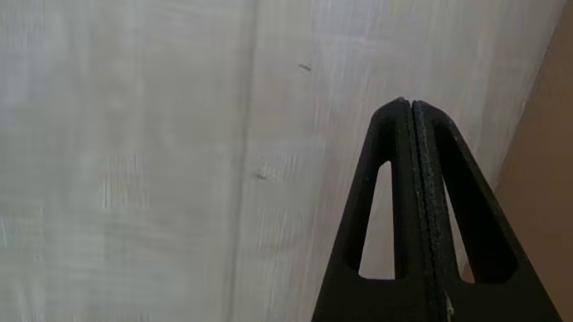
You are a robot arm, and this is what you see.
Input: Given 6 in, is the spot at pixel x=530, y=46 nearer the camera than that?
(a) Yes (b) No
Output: b
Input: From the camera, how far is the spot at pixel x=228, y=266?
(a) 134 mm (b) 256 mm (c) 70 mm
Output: b
